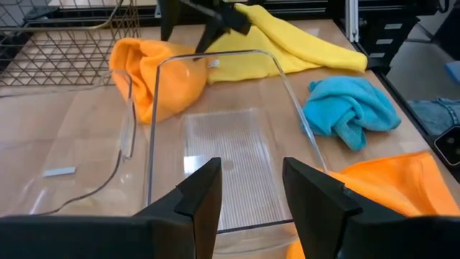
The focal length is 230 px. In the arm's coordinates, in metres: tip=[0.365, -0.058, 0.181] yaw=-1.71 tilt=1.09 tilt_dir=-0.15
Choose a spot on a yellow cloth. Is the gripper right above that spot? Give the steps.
Yellow cloth: at (302, 52)
Where the gripper would land: below the image
Error right in the image: about 0.135 m
Error up in the image: about 0.379 m
Image right, in the arm's axes = (cos(yaw), sin(yaw)) = (cos(-1.71), sin(-1.71)) = (-0.139, -0.990)
Image up, in the arm's axes = (-sin(yaw), cos(yaw)) = (0.990, -0.139)
Move = error right * image right + error up * image up = 0.135 * (-0.139, -0.990) + 0.379 * (0.990, -0.139) = (0.356, -0.186) m
Target = tip + move = (0.365, -0.058) + (0.356, -0.186) = (0.721, -0.244) m
Distance to move = sqrt(0.356^2 + (-0.186)^2) = 0.402 m
Lined up (within 0.02 m)? 0.402 >= 0.02, so no
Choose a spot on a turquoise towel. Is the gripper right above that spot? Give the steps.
Turquoise towel: at (348, 107)
Where the gripper would land: below the image
Error right in the image: about 0.161 m
Error up in the image: about 0.195 m
Image right, in the arm's axes = (cos(yaw), sin(yaw)) = (cos(-1.71), sin(-1.71)) = (-0.139, -0.990)
Image up, in the arm's axes = (-sin(yaw), cos(yaw)) = (0.990, -0.139)
Move = error right * image right + error up * image up = 0.161 * (-0.139, -0.990) + 0.195 * (0.990, -0.139) = (0.171, -0.186) m
Target = tip + move = (0.365, -0.058) + (0.171, -0.186) = (0.536, -0.244) m
Distance to move = sqrt(0.171^2 + (-0.186)^2) = 0.253 m
Lined up (within 0.02 m)? 0.253 >= 0.02, so no
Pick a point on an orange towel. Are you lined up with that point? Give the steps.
Orange towel: at (138, 55)
Where the gripper would land: below the image
Error right in the image: about -0.165 m
Error up in the image: about 0.293 m
Image right, in the arm's axes = (cos(yaw), sin(yaw)) = (cos(-1.71), sin(-1.71)) = (-0.139, -0.990)
Image up, in the arm's axes = (-sin(yaw), cos(yaw)) = (0.990, -0.139)
Move = error right * image right + error up * image up = -0.165 * (-0.139, -0.990) + 0.293 * (0.990, -0.139) = (0.313, 0.123) m
Target = tip + move = (0.365, -0.058) + (0.313, 0.123) = (0.678, 0.065) m
Distance to move = sqrt(0.313^2 + 0.123^2) = 0.336 m
Lined up (within 0.02 m)? 0.336 >= 0.02, so no
